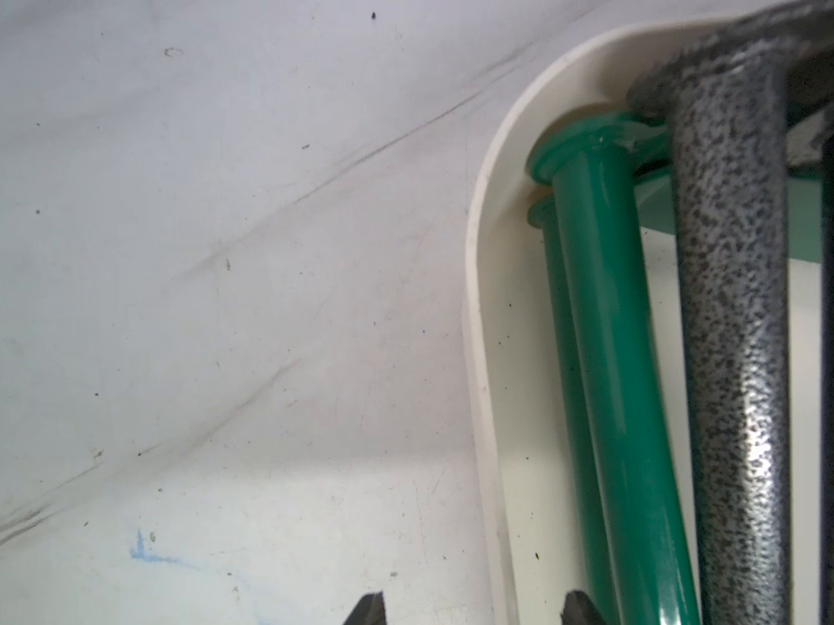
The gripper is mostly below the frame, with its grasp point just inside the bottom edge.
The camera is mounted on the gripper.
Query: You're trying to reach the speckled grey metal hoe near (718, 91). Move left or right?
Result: I'd say right.
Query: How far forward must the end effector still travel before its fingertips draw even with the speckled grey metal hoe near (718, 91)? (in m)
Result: About 0.041 meters along the axis.
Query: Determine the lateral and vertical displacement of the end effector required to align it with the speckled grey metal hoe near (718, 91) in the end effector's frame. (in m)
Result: It's 0.055 meters to the right and 0.098 meters up.
